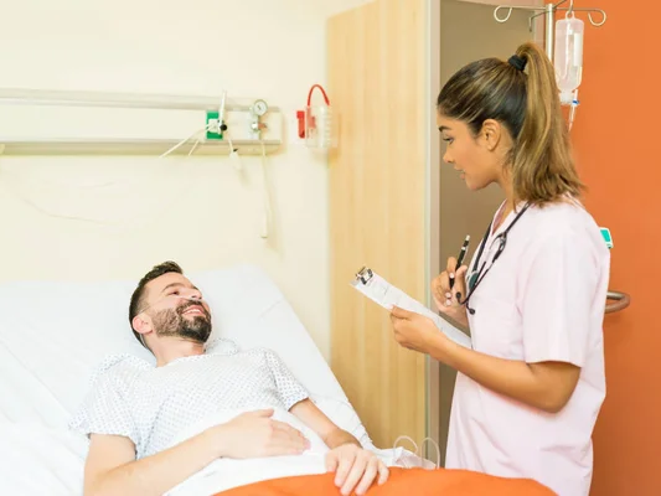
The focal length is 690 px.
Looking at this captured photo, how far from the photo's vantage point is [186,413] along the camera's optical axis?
161cm

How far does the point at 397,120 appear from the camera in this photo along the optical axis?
218cm

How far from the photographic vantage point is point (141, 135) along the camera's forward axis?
2234mm

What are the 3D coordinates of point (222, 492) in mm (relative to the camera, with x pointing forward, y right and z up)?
(1280, -200, -453)

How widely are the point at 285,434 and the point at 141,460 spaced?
306 mm

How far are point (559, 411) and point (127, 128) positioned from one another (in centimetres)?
155

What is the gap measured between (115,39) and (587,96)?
5.40 ft

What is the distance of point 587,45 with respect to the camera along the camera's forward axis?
2.48 m

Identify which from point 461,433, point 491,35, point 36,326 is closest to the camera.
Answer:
point 461,433

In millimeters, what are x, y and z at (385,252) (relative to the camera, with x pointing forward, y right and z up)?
(2294, 181, -14)

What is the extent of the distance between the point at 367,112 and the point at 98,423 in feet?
4.33

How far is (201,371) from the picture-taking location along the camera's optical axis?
171 centimetres

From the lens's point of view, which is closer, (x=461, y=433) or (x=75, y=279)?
(x=461, y=433)

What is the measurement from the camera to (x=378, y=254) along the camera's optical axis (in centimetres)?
233

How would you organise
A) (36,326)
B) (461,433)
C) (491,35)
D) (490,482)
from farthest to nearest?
(491,35), (36,326), (461,433), (490,482)

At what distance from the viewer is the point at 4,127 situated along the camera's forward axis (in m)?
2.05

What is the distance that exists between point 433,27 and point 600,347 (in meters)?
1.06

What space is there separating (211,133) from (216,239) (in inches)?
14.8

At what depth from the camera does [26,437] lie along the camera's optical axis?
1.66 meters

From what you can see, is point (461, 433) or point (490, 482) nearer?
point (490, 482)

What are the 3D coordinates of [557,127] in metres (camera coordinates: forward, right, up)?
(1.39, 0.46, 0.24)

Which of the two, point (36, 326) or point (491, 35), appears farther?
point (491, 35)

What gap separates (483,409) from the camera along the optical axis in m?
1.50
